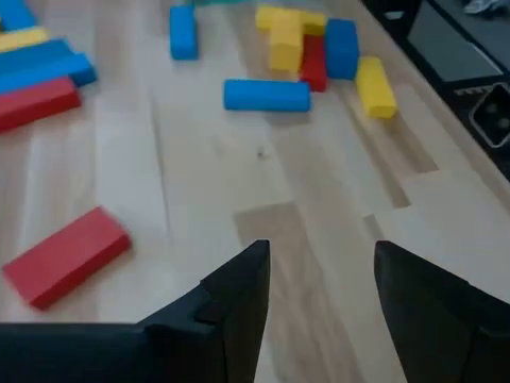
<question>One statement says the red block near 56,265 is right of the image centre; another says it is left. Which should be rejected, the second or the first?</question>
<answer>The first.</answer>
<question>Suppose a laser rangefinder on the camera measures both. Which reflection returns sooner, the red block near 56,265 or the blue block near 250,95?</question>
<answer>The red block.</answer>
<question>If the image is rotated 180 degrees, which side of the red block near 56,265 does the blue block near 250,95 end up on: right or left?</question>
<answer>Left.</answer>
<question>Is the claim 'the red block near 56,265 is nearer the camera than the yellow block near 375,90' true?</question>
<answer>Yes.</answer>
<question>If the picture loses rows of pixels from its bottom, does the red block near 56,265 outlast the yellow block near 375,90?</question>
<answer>No.</answer>
